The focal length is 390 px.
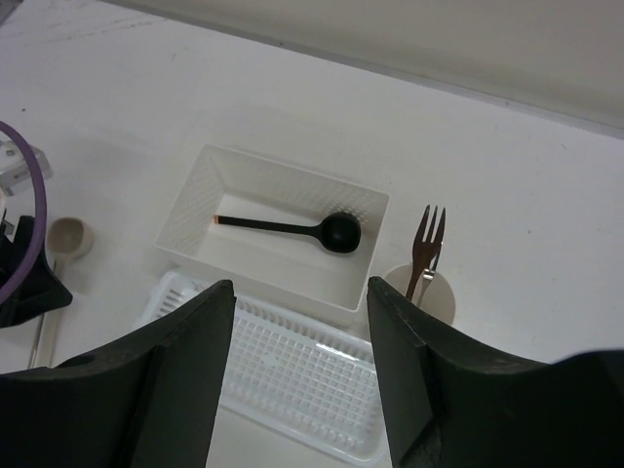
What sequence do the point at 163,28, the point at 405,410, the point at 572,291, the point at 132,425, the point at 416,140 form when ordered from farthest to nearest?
the point at 163,28 > the point at 416,140 > the point at 572,291 > the point at 405,410 > the point at 132,425

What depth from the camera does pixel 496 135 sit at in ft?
1.655

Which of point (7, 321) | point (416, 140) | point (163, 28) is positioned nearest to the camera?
point (7, 321)

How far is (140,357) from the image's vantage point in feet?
0.244

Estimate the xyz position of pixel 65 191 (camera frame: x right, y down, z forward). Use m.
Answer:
(-0.320, -0.058, 0.492)

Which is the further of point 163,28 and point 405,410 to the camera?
point 163,28

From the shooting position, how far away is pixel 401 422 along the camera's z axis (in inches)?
3.68

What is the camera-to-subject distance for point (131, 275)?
0.449 m

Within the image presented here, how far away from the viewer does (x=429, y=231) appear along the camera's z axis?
33.7 centimetres

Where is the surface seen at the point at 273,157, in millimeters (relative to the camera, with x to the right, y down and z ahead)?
(-53, -103, 501)

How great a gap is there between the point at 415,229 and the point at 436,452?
1.328 ft

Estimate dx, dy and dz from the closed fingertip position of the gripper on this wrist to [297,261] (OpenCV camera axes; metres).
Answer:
(-0.013, 0.010, 0.296)

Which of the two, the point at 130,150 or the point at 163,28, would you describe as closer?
the point at 130,150

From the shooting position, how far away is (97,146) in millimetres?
515

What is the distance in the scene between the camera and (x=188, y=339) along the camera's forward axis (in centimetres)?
9.6

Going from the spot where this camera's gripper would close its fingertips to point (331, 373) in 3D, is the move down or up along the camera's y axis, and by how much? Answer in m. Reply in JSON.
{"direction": "down", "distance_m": 0.124}

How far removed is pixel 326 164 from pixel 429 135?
0.143m

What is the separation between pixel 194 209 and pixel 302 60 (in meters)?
0.289

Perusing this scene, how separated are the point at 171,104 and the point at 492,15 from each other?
42.6 centimetres

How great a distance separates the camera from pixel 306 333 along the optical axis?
1.363ft

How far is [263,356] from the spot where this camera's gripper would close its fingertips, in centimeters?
28.5

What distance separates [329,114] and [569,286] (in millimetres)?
360

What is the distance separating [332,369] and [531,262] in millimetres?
258

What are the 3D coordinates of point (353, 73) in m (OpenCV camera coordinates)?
(0.056, -0.232, 0.547)

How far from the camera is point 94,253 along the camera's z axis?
0.461 metres

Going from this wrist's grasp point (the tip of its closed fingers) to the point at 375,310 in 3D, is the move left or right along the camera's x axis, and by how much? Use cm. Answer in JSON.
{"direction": "right", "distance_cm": 2.6}

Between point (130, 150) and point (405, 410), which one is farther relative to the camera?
point (130, 150)
